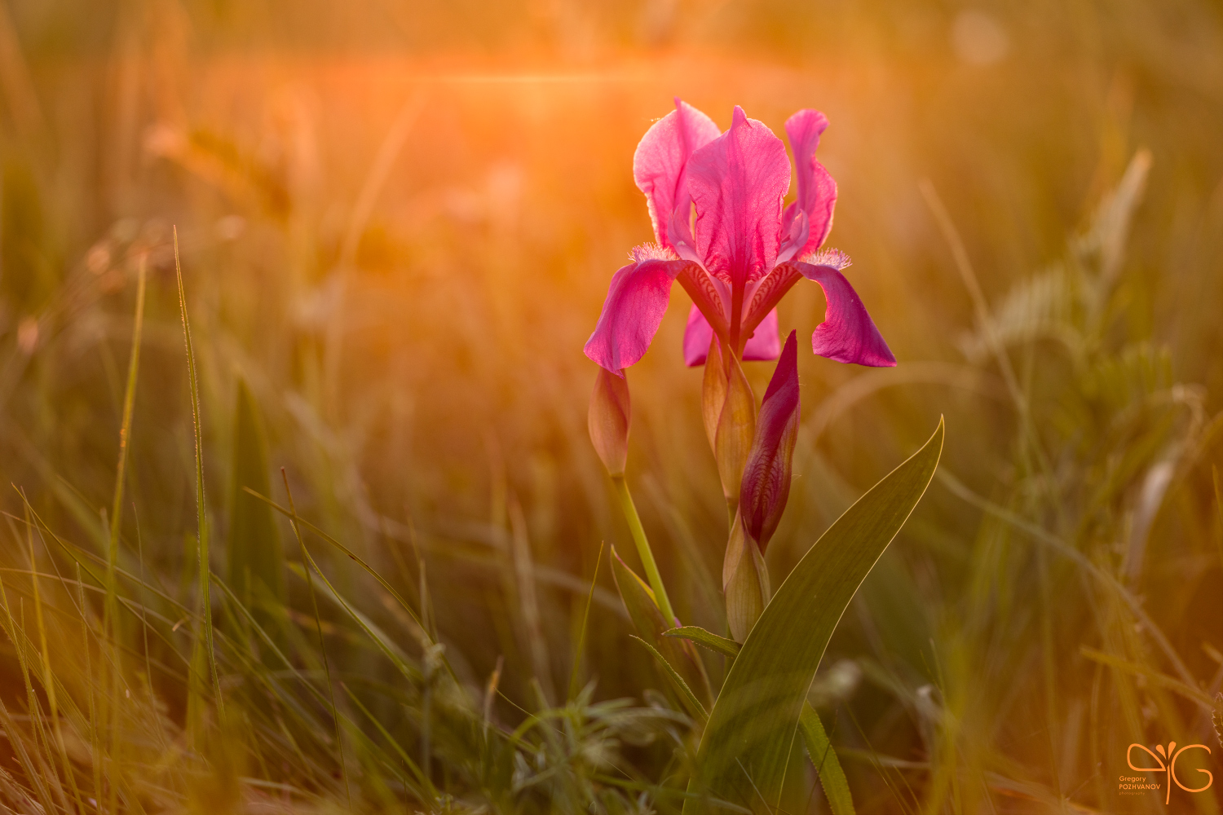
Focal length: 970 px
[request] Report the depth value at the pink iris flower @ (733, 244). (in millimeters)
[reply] approximately 199 millimeters
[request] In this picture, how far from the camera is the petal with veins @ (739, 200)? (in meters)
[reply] approximately 0.20 meters
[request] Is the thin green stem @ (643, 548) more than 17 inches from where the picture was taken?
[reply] nope
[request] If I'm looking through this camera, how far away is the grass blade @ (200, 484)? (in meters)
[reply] approximately 0.19 meters
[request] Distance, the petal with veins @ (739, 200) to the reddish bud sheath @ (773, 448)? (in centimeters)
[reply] approximately 5 centimeters
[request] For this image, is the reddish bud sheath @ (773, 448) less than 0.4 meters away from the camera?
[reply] yep
